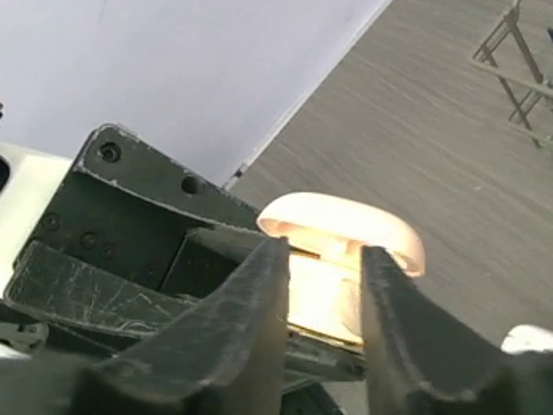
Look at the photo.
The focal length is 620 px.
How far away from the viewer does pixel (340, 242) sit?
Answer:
~0.187 metres
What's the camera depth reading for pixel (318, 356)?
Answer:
~0.192 metres
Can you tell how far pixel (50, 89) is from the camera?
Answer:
~0.658 metres
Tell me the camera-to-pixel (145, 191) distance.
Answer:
~0.230 metres
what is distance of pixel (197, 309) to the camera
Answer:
~0.102 metres
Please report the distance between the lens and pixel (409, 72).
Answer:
~0.638 metres
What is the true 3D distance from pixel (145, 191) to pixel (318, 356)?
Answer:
~0.088 metres
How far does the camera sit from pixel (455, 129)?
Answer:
~0.567 metres
